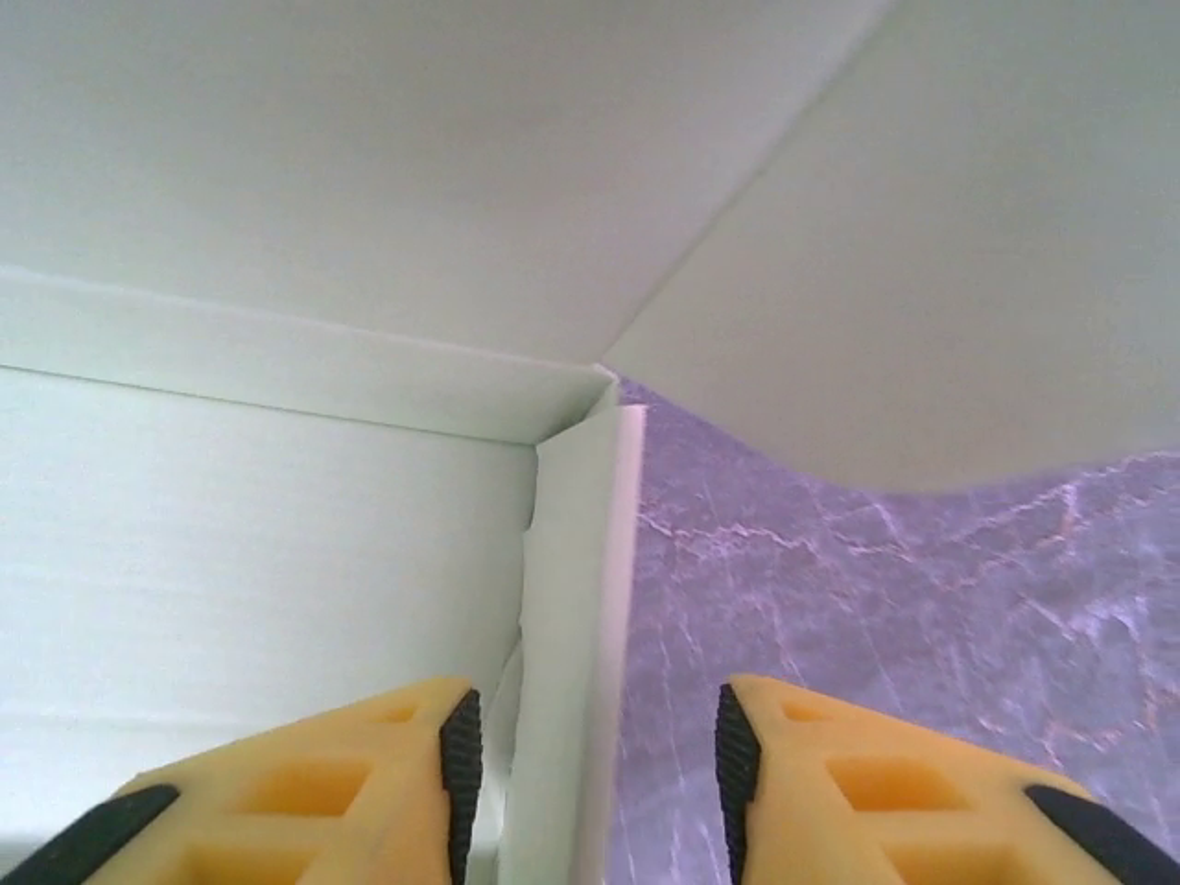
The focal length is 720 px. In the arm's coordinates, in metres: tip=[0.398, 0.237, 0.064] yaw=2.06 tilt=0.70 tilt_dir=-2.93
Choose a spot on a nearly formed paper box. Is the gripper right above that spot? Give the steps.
Nearly formed paper box: pixel (334, 249)
Spot straight below the gripper: (589, 700)
Gap right in the image ≈ -0.034 m
Gap up in the image ≈ 0.053 m
Image right, in the arm's axes = (cos(yaw), sin(yaw)) = (cos(2.06), sin(2.06)) = (-0.470, 0.883)
Image up, in the arm's axes = (-sin(yaw), cos(yaw)) = (-0.883, -0.470)
Move = gap right × image right + gap up × image up = -0.034 × (-0.470, 0.883) + 0.053 × (-0.883, -0.470) = (-0.031, -0.055) m
Target = tip + move = (0.398, 0.237) + (-0.031, -0.055) = (0.367, 0.182) m
Distance to move = √((-0.031)² + (-0.055)²) = 0.063 m
Lined up (within 0.02 m)? 0.063 ≥ 0.02, so no
